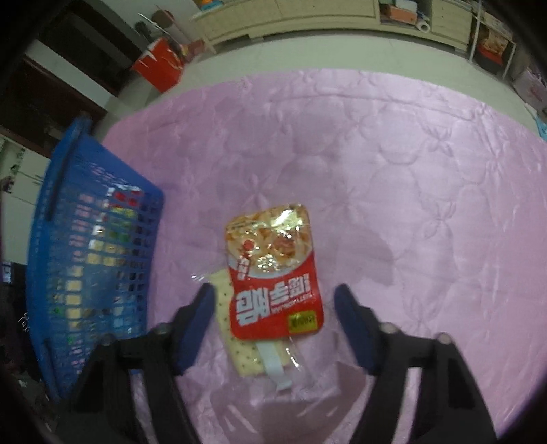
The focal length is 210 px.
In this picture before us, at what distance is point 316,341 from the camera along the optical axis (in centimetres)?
12.7

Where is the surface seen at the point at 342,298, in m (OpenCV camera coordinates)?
(0.035, 0.034, 0.101)

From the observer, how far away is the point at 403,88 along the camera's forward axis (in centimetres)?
14.2

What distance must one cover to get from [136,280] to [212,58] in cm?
157.3

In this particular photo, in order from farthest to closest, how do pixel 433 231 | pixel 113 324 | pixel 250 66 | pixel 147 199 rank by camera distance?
pixel 250 66
pixel 147 199
pixel 113 324
pixel 433 231

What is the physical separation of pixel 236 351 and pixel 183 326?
0.072 metres

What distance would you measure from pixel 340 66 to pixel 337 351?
105.2 centimetres

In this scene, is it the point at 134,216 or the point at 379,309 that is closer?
the point at 379,309

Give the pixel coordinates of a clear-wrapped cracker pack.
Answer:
[249, 351]

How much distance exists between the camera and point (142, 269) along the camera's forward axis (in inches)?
7.03

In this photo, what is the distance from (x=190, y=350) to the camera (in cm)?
7.5

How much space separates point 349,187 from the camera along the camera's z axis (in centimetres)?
14.3

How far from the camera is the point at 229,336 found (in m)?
0.135

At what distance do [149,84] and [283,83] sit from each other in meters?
2.055

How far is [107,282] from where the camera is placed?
13.4cm

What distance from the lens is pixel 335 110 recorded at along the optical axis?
161mm

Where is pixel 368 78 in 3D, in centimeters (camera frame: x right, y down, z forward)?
(9.7, -16.0, 15.7)

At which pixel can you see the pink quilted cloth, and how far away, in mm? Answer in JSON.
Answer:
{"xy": [392, 153], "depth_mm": 137}

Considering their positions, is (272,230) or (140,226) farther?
(140,226)
